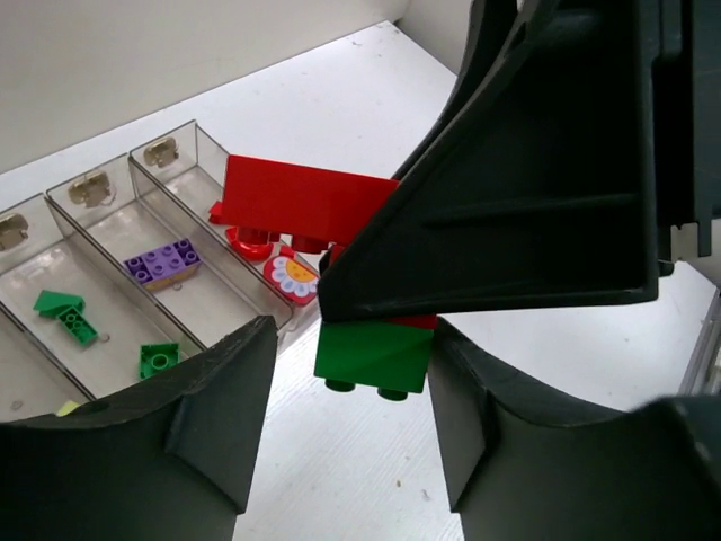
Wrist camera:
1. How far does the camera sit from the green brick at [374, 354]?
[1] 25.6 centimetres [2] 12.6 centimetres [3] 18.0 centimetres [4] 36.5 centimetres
[2]
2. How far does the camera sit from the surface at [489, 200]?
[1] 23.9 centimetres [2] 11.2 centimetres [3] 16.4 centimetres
[2]
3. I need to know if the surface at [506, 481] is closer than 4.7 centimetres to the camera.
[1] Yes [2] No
[2]
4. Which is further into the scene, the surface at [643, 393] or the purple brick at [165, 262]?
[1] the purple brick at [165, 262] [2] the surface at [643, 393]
[2]
